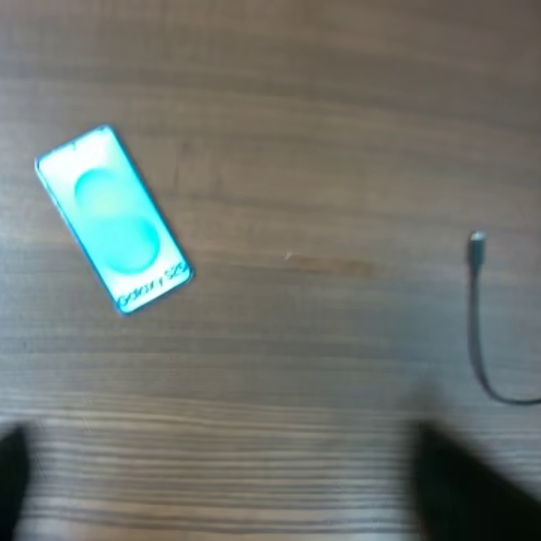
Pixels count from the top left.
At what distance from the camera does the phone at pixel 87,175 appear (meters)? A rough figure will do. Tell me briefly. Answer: From where the picture was taken, the phone at pixel 87,175 is about 0.40 meters away.
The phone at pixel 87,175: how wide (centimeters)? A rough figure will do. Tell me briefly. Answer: The real-world width of the phone at pixel 87,175 is close to 7 centimeters.
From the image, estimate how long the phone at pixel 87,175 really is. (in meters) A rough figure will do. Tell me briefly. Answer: Taking its longest dimension, the phone at pixel 87,175 measures about 0.15 meters.
